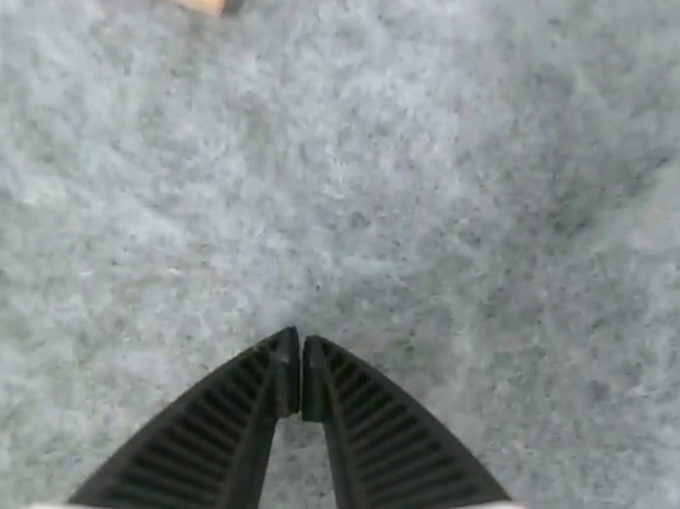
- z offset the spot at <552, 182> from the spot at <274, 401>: 2.7 cm
